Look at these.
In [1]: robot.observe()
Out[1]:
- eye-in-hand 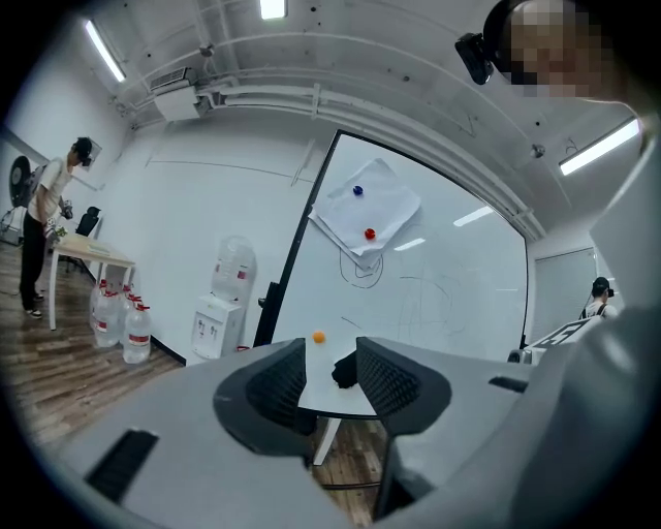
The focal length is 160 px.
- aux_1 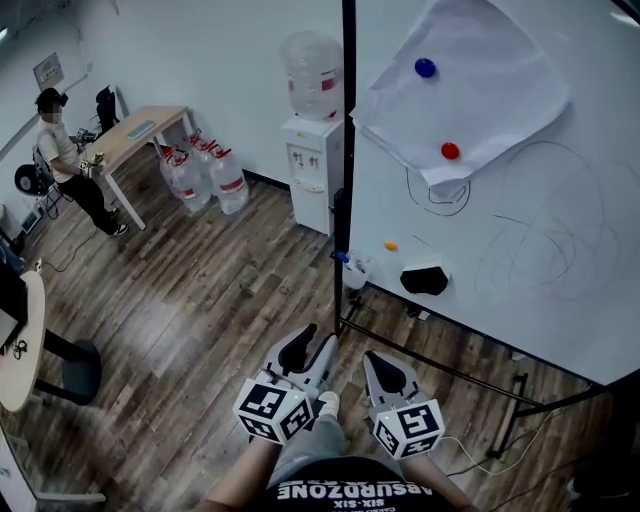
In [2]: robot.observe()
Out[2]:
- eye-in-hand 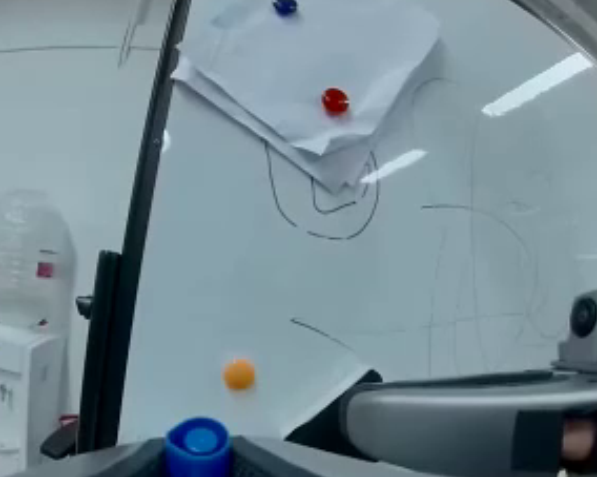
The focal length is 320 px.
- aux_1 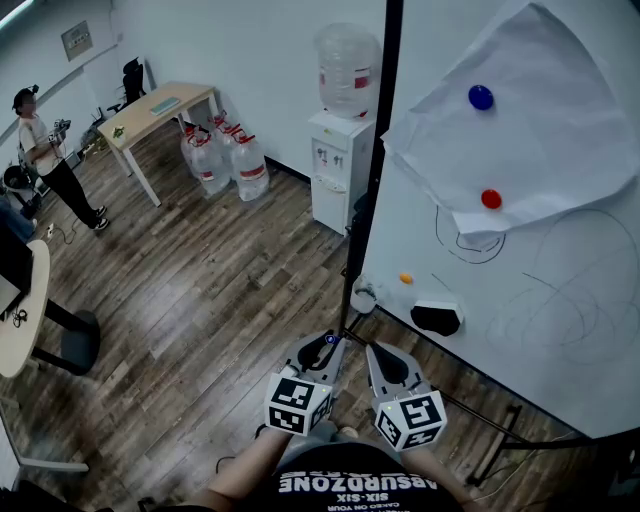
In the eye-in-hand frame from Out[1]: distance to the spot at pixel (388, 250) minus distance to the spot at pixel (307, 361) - 0.2 feet
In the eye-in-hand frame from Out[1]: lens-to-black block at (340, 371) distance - 1.0 feet
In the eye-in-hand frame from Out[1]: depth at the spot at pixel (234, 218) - 4.4 feet
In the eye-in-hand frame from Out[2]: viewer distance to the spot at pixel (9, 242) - 2.5 feet
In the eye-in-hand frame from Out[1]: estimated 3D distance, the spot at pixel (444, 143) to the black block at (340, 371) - 6.7 feet
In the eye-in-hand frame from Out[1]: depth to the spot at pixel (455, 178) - 4.7 feet
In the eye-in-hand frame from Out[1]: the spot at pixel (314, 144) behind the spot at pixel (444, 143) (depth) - 1.4 feet
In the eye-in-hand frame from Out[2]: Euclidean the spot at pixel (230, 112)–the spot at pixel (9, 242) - 3.3 feet
